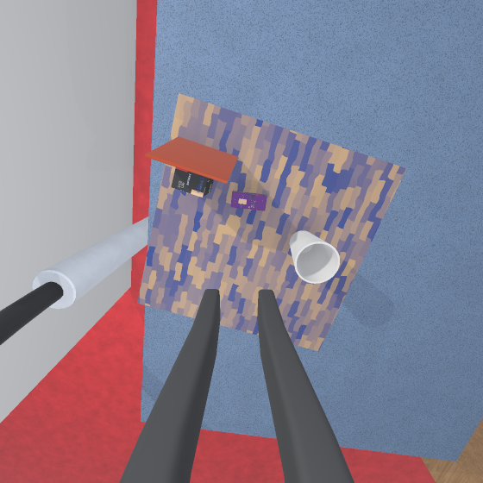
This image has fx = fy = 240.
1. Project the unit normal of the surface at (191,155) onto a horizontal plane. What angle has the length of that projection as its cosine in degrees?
16
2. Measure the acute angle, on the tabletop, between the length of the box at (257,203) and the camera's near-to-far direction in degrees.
87
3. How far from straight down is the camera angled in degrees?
17
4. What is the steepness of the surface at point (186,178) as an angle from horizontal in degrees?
0
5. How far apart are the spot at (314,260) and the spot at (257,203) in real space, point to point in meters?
0.147
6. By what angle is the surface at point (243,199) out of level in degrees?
0
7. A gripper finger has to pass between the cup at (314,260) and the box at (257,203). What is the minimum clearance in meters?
0.074
